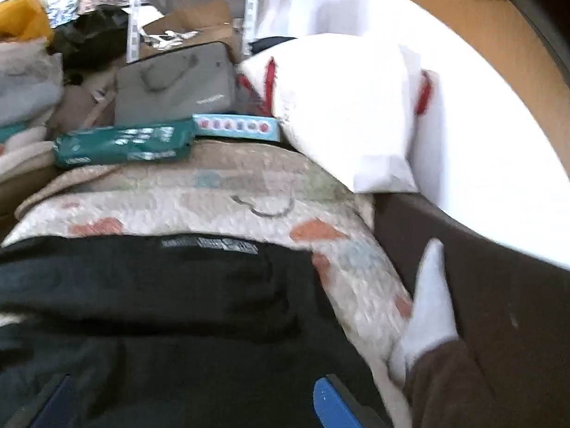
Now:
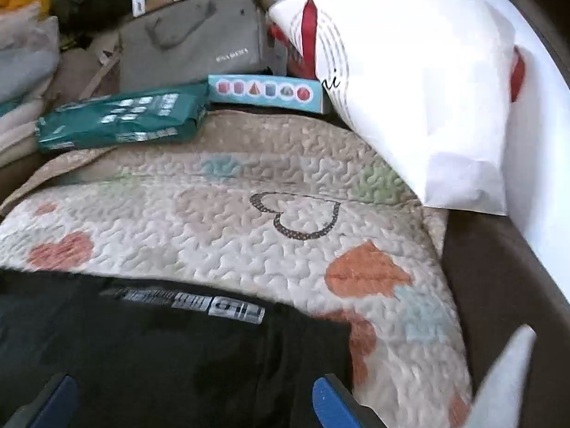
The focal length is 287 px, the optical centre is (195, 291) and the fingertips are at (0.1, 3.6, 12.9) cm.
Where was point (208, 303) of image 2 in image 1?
[220, 243]
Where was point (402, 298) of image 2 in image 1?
[344, 244]
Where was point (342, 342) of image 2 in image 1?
[310, 263]
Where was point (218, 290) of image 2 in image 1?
[225, 236]
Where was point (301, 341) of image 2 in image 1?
[283, 260]
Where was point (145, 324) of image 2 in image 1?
[180, 259]
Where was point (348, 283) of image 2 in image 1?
[305, 238]
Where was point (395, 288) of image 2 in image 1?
[338, 240]
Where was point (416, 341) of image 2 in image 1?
[359, 266]
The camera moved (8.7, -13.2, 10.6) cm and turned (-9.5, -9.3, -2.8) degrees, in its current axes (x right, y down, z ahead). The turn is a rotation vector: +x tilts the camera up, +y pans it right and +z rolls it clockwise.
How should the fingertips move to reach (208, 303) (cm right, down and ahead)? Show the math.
Same point in image 1: (220, 243)
Lens distortion: small
Without the rotation = (220, 243) rotated by (9.5, 9.3, 2.8) degrees = (274, 192)
Shift in y = 192 - 303 = -111 px
Pixels from centre = 192 - 291 = -99 px
Depth = (focal length * move down - pixels from centre * move ahead) / shift = (287 * (-13.2) - (-99) * 10.6) / (-111) = (-3788.4 - (-1049.4)) / (-111) = -2739 / (-111) = 24.7 cm
Right of the camera = (x - centre x) * depth / focal length = (208 - 195) * 24.7 / 287 = 1.1 cm
Down from the camera = (y - centre y) * depth / focal length = (303 - 291) * 24.7 / 287 = 1.0 cm
Offset = (right, down, depth) - fingertips = (1.1, 1.0, 24.7) - (0.1, 3.6, 12.9) = (1.0, -2.6, 11.8) cm
Between the fingers? no
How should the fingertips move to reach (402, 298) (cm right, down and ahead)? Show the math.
Same point in image 1: (344, 244)
Lens distortion: too large to triangulate
Depth by eye: about 24.6 cm
Right of the camera: about 22.0 cm
Down from the camera: about 0.7 cm
Offset = (right, down, depth) - fingertips = (22.0, 0.7, 24.6) - (0.1, 3.6, 12.9) = (21.9, -2.9, 11.7) cm
Between the fingers? no
